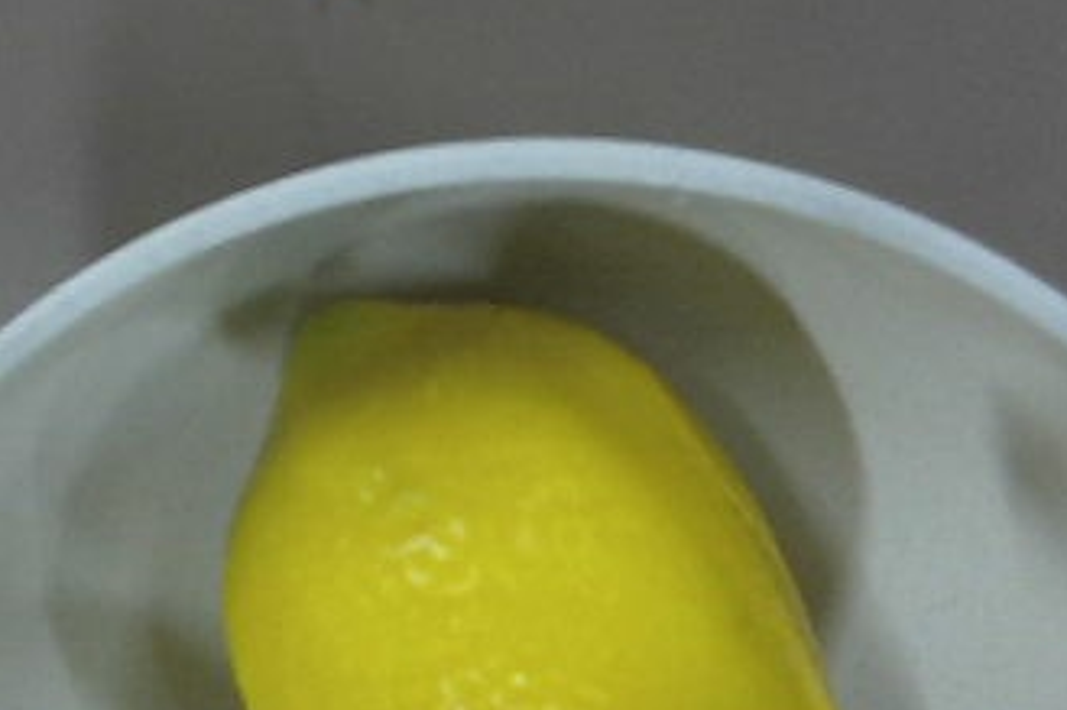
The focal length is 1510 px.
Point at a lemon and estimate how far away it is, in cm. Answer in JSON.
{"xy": [530, 650], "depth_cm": 14.6}
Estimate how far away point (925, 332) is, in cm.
17.5
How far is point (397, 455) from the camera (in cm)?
15.1
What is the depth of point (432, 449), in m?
0.151
